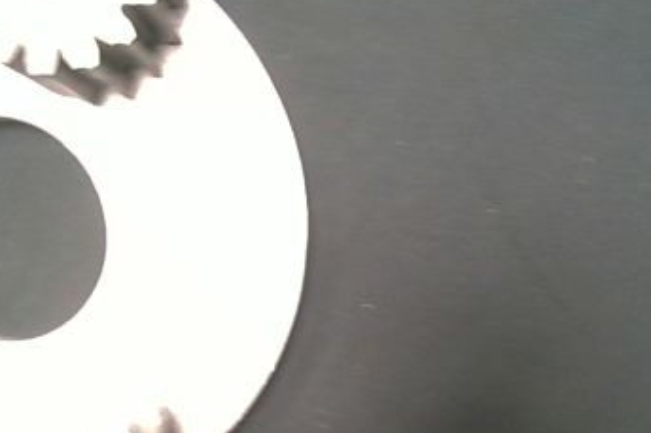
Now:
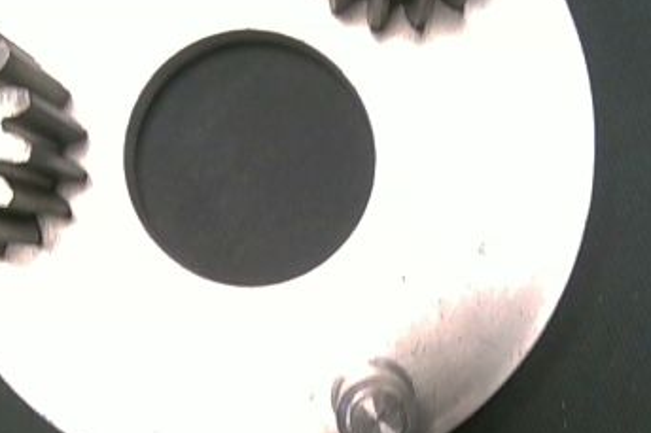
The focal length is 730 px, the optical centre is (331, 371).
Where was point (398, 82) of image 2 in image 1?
[117, 147]
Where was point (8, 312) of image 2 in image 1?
out of view
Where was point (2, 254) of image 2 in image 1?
out of view
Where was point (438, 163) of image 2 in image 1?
[164, 214]
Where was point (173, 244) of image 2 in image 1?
out of view
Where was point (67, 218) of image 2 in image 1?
out of view
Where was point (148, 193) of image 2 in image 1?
out of view
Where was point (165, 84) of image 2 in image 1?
out of view
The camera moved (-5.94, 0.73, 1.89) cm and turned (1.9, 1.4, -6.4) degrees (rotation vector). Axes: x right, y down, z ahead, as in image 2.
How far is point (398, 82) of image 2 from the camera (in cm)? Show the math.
Match in image 1: (117, 147)
Lens distortion: small
Corrected for the turn = (117, 147) rotated by (-1.9, -1.4, 6.4) degrees = (125, 148)
Parallax in x = 125 - 398 = -273 px
Pixels from centre = 125 - 331 = -206 px
Depth = (focal length · move right - pixels from centre · move ahead) / parallax = (730 · (-5.94) - (-206) · 1.89) / (-273) = (-4336.2 - (-389.34)) / (-273) = -3946.86 / (-273) = 14.5 cm
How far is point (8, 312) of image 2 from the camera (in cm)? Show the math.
Match in image 1: out of view, so can't triangulate
Depth by eye ≈ 15.1 cm
